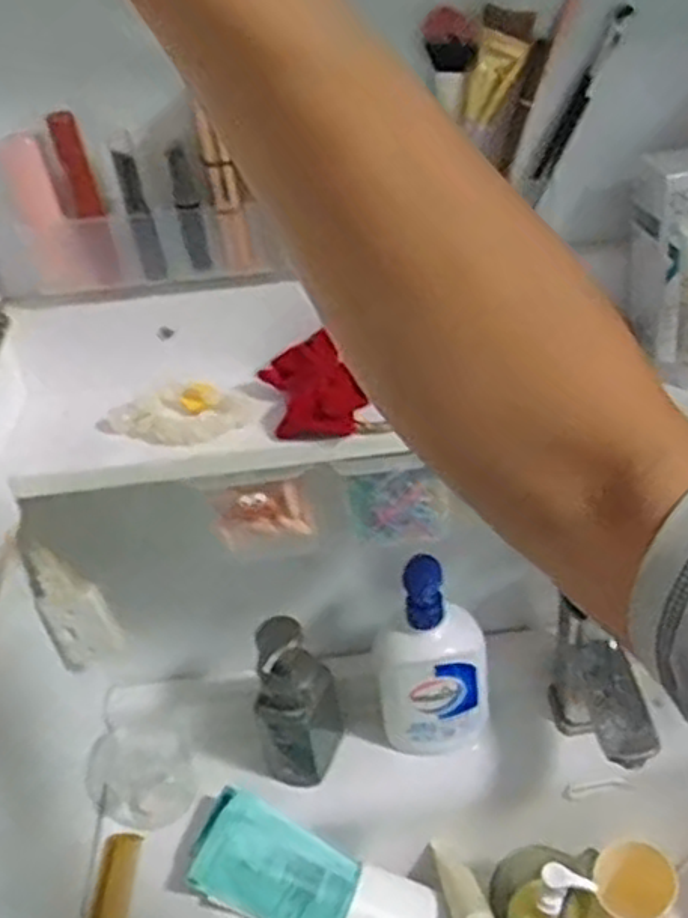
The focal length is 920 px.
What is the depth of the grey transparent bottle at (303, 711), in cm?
73.6
